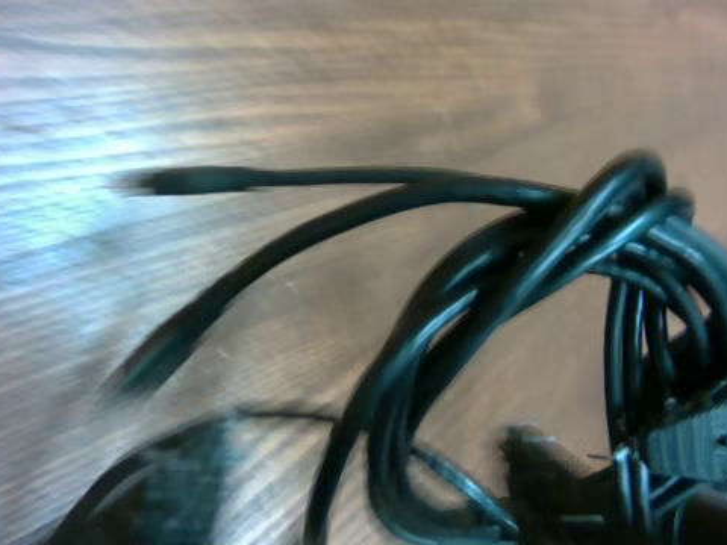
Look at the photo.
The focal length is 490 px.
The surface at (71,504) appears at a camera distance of 6.7 inches.
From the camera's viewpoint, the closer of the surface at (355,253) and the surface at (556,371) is the surface at (355,253).
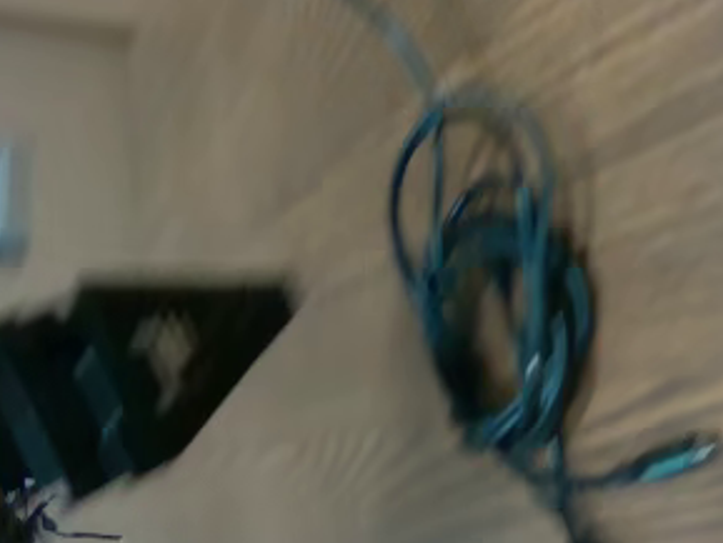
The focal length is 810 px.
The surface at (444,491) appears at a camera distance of 16.1 inches.
